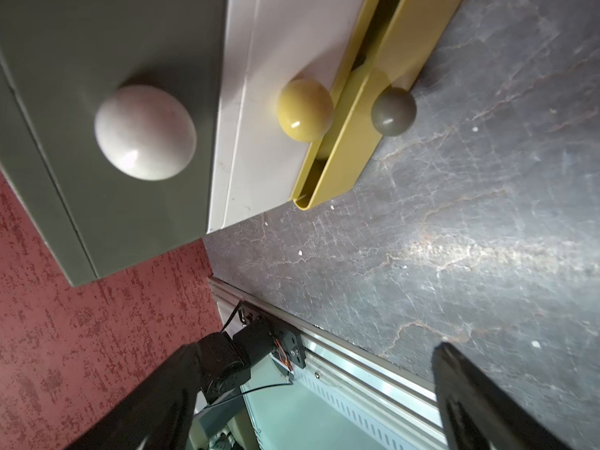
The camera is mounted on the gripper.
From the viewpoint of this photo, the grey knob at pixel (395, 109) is 6.5 inches away.
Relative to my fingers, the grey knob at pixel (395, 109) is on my right.
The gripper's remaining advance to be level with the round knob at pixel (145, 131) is 0.8 inches.
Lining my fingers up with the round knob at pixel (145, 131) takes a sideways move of 2.1 inches left.
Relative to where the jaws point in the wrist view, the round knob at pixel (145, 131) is 2.8 inches up.
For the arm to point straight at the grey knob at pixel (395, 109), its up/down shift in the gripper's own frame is 2.6 inches up.
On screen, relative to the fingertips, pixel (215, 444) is lower.
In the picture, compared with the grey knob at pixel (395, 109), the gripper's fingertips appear lower.
